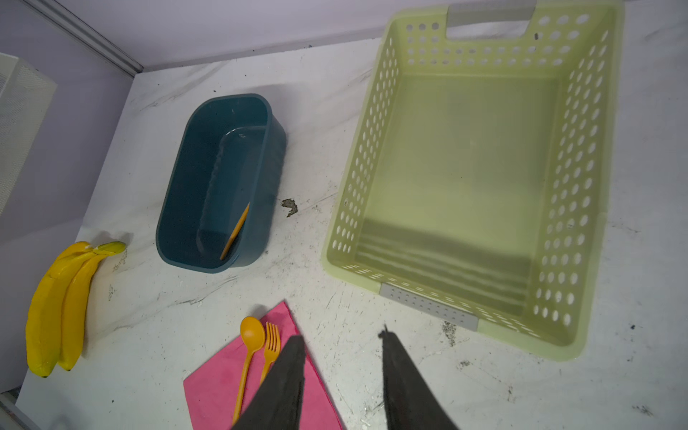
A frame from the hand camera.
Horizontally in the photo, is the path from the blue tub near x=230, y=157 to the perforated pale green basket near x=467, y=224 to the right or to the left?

right

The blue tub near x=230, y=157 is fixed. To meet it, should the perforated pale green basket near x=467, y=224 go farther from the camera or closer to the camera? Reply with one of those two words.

farther

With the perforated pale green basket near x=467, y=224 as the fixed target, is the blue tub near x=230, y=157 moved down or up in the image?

down

